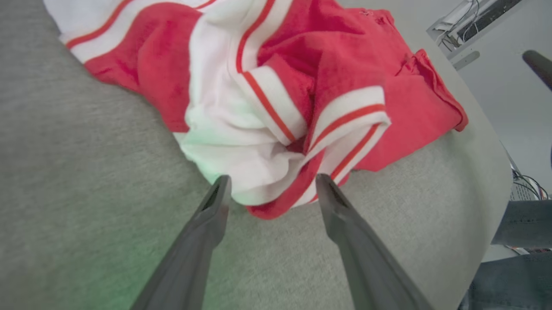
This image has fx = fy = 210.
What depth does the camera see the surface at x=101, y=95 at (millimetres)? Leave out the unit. 137
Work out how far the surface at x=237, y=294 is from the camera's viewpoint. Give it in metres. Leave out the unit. 0.123
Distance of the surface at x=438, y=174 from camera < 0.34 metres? Yes
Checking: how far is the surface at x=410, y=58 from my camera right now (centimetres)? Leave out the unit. 31.9
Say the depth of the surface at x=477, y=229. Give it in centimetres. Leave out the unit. 26.6
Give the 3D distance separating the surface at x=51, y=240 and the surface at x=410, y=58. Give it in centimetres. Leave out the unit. 43.0
